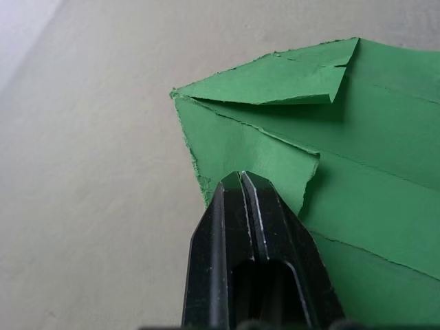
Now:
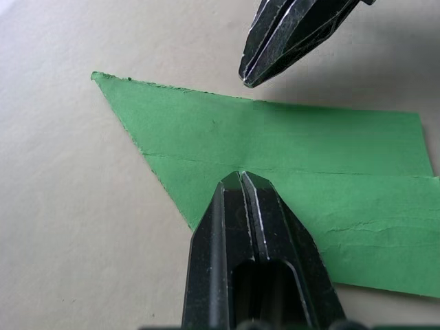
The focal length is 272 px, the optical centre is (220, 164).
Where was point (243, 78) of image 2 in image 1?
moved
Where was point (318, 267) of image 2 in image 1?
on the gripper
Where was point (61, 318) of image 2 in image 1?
out of view
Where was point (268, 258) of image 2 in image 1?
on the gripper
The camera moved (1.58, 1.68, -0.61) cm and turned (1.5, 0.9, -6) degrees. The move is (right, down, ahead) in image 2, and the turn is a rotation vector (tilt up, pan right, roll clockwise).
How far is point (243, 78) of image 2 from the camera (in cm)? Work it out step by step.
Same point in image 1: it moved, so can't triangulate
Estimated depth ≈ 11.1 cm
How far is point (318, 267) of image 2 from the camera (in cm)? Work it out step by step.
Same point in image 1: it moves with the camera, so can't triangulate
Estimated depth ≈ 6.0 cm
